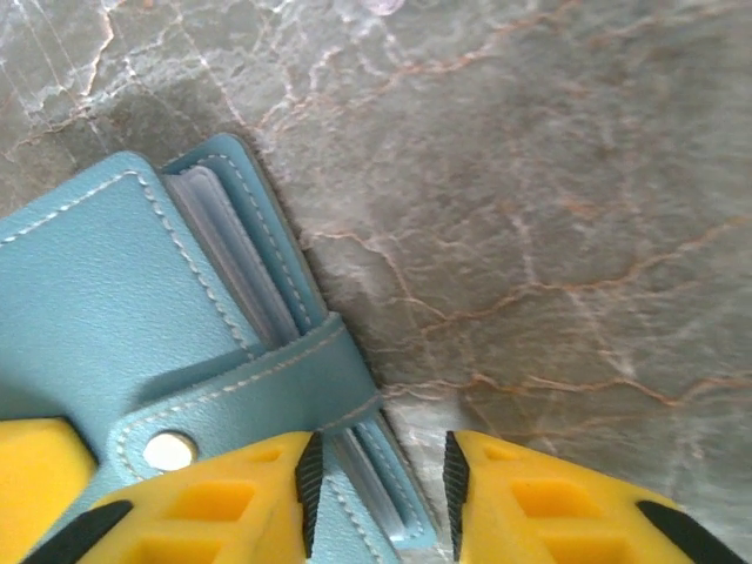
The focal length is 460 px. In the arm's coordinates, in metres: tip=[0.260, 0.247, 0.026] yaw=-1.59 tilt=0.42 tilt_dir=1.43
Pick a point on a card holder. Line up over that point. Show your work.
Card holder: at (129, 340)
Spot straight below the gripper: (391, 435)
Gap right in the image ≈ -0.045 m
Gap up in the image ≈ 0.024 m
Image right, in the arm's axes = (cos(yaw), sin(yaw)) = (cos(-1.59), sin(-1.59)) = (-0.019, -1.000)
Image up, in the arm's axes = (-sin(yaw), cos(yaw)) = (1.000, -0.019)
Move = gap right × image right + gap up × image up = -0.045 × (-0.019, -1.000) + 0.024 × (1.000, -0.019) = (0.025, 0.045) m
Goal = tip + move = (0.260, 0.247) + (0.025, 0.045) = (0.285, 0.292) m
Length of the move = √(0.025² + 0.045²) = 0.051 m
Lined up already (within 0.02 m)? 0.051 ≥ 0.02, so no
